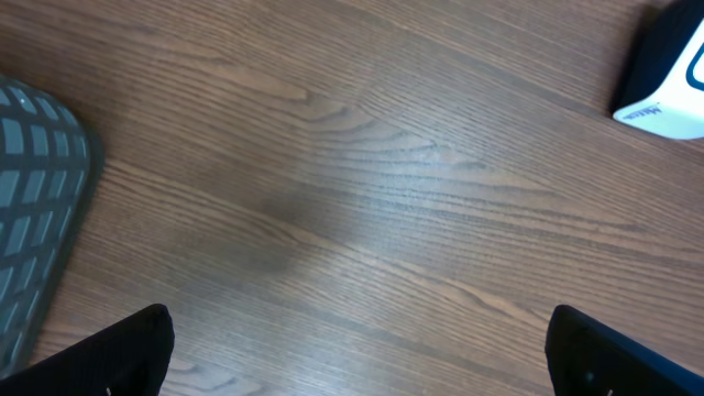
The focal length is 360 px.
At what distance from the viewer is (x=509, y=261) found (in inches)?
14.24

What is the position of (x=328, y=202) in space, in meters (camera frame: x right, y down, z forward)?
(-0.024, 0.004, 0.343)

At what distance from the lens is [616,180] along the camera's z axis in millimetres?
364

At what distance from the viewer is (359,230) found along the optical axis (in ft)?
1.140

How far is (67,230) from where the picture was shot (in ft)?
0.977

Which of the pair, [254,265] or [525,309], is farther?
[525,309]

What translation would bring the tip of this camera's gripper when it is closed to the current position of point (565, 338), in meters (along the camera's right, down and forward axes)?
(0.048, -0.003, -0.016)

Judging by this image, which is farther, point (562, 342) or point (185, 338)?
point (185, 338)

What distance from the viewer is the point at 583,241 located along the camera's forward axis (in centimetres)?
36.6

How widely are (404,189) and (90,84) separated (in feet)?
0.993

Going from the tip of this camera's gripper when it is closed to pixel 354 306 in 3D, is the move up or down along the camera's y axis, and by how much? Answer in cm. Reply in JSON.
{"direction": "down", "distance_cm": 7.2}

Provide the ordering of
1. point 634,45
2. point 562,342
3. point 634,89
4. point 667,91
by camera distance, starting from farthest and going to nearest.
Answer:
1. point 634,45
2. point 634,89
3. point 667,91
4. point 562,342

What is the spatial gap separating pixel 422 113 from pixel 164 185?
253mm

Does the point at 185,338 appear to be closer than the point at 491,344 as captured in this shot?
Yes

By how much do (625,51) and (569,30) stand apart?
0.206 ft

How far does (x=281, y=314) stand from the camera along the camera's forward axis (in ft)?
1.142

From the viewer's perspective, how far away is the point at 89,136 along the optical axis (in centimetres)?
31.5

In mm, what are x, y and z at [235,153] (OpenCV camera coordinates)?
(-109, -43, 333)

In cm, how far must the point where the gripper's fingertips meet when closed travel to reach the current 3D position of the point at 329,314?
26.9

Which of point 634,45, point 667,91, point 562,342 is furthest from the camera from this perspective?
point 634,45

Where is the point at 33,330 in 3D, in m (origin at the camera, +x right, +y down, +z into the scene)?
(-0.280, 0.115, 0.310)

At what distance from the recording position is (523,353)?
371mm

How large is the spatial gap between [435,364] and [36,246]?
358 millimetres

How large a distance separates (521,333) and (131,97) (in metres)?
0.446

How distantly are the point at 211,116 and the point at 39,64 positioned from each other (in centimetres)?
15.5

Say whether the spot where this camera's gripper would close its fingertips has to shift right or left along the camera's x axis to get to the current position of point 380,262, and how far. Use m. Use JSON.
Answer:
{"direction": "right", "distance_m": 0.027}

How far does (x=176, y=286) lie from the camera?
0.338 metres
